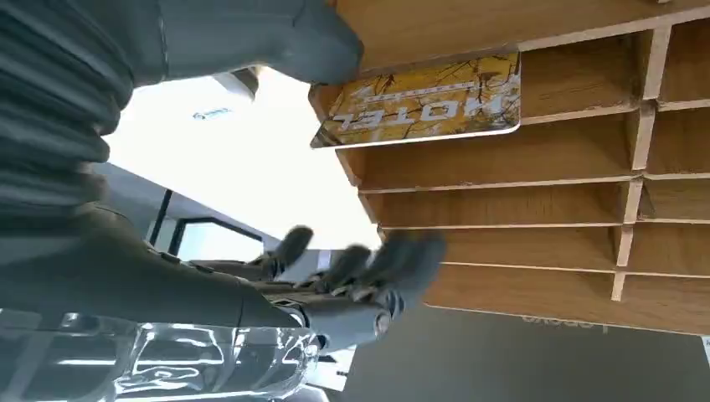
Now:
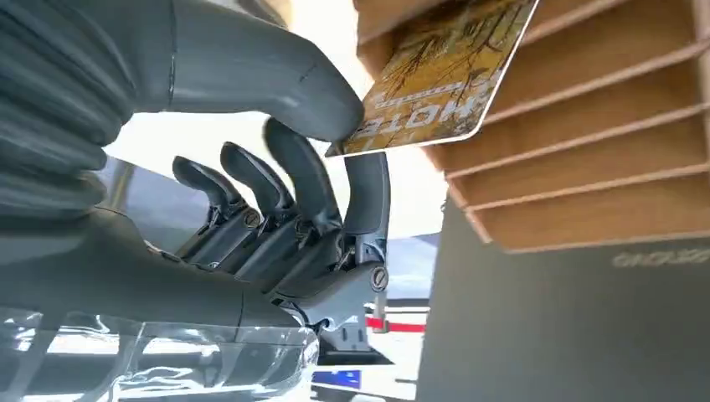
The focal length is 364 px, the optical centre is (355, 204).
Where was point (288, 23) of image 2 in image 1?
[260, 72]
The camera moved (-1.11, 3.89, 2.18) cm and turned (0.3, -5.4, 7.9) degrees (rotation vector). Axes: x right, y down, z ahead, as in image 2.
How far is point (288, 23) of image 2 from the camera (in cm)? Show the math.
Match in image 1: (260, 72)
Lens distortion: small
With the camera's turn undone = (260, 72) rotated by (-0.3, 5.4, -7.9) degrees = (279, 89)
Parallax in y = 89 - 23 = 66 px
Pixels from centre = 89 - 204 = -115 px
Depth = (focal length * move down - pixels from centre * move ahead) / parallax = (364 * 3.89 - (-115) * 2.18) / 66 = (1415.96 - (-250.7)) / 66 = 1666.66 / 66 = 25.3 cm
